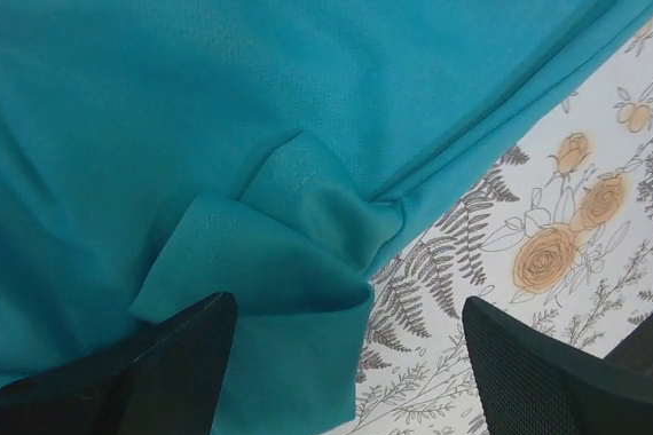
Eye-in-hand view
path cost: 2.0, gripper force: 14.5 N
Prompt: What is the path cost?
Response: The path cost is 2.0.

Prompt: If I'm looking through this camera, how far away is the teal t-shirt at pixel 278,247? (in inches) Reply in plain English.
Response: From the lens, the teal t-shirt at pixel 278,247 is about 6.1 in away.

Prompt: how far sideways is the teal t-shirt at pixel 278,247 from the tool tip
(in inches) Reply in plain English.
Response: Measured sideways from the fingers, the position of the teal t-shirt at pixel 278,247 is 0.9 in to the left.

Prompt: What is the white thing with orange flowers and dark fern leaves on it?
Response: It looks like a flat surface or covering printed with a floral pattern.

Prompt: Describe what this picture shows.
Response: A piece of teal fabric, partly folded and bunched, lies on a white surface printed with orange flowers and ferns, with two dark gripper fingers at the bottom of the view.

